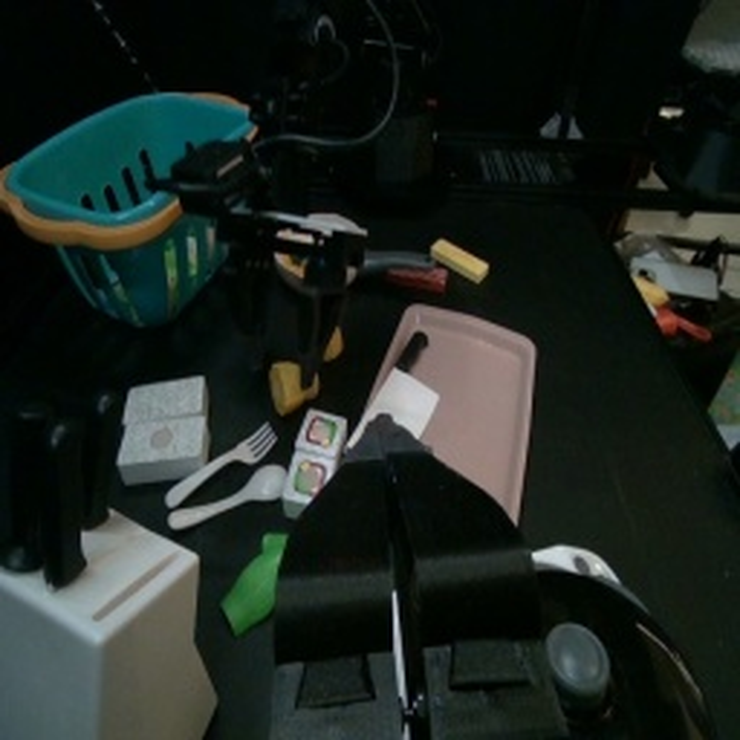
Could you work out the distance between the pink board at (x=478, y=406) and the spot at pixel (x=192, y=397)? 289 millimeters.
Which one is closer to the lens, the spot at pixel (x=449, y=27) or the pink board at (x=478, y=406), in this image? The pink board at (x=478, y=406).
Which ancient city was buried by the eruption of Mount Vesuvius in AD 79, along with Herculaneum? Pompeii was buried by the eruption.
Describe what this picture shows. A robot's black gripper reaches over a dark table holding toy kitchen items, including a pink tray, a knife block, a fork and spoon, and a teal basket, with another robot arm working nearby.
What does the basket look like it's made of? It seems to be made of plastic.
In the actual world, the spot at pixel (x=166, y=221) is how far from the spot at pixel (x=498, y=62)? 632 millimeters.
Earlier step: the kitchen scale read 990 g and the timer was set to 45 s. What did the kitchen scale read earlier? 990 g
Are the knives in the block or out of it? In the block
